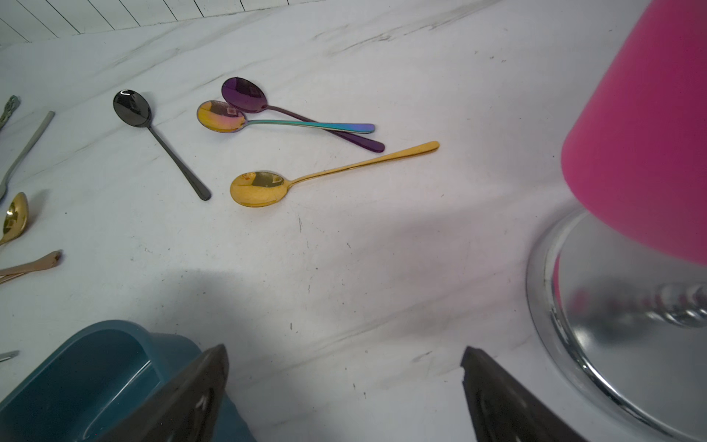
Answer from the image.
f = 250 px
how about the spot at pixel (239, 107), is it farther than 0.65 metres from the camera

No.

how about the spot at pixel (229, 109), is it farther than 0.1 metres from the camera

Yes.

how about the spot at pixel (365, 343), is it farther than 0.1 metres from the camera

Yes.

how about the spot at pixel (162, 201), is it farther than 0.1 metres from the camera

Yes.

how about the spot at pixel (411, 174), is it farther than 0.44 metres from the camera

No.

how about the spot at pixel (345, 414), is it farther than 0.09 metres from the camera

Yes.

